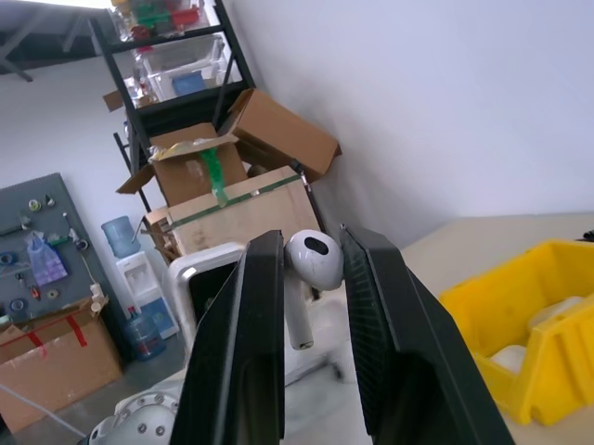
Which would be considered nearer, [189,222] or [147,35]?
[189,222]

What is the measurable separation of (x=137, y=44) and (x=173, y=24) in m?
0.155

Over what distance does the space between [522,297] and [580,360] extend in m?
0.136

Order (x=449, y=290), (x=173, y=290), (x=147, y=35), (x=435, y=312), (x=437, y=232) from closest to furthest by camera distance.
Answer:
(x=435, y=312)
(x=173, y=290)
(x=449, y=290)
(x=437, y=232)
(x=147, y=35)

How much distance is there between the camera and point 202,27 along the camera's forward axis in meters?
1.373

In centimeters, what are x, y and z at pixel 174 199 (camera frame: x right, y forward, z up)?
(-32.9, 102.6, 6.4)

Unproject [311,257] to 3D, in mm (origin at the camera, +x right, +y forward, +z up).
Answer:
(5, 96, -9)

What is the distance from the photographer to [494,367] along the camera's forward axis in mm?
287

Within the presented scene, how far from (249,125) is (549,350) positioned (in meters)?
0.939

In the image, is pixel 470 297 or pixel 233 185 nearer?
pixel 470 297

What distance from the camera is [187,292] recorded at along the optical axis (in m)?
0.188

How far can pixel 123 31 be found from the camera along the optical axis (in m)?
1.322

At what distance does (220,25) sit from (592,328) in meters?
1.463

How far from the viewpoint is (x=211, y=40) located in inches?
55.57

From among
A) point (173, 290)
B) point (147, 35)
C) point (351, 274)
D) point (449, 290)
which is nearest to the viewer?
point (351, 274)

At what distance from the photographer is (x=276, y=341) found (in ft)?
0.200

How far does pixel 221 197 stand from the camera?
1017 millimetres

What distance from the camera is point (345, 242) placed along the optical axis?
0.097m

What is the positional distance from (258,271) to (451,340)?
3.7cm

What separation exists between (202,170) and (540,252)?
85.2 cm

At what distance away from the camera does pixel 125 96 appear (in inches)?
49.79

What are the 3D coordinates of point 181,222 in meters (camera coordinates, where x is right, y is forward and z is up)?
(-0.300, 0.990, 0.001)

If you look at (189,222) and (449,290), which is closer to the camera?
(449,290)
